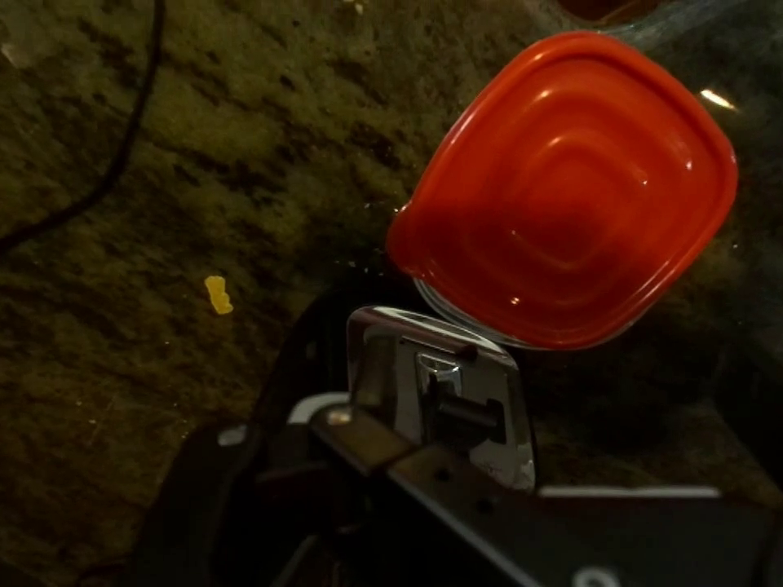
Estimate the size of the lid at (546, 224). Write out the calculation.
Physical size: about 16.4 cm
Endpoints: (467, 321), (669, 75)
Apparent size = sqrt((669 - 467)^2 + (321 - 75)^2) = 318 px
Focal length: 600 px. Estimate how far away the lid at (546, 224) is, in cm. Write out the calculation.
Depth = focal length * physical size / apparent size = 600 * 16.4 / 318 = 30.9 cm
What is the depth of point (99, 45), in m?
0.336
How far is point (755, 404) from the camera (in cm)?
14.1
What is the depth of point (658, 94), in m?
0.293
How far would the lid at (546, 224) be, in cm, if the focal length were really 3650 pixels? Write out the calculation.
Depth = focal length * physical size / apparent size = 3650 * 16.4 / 318 = 188.2 cm
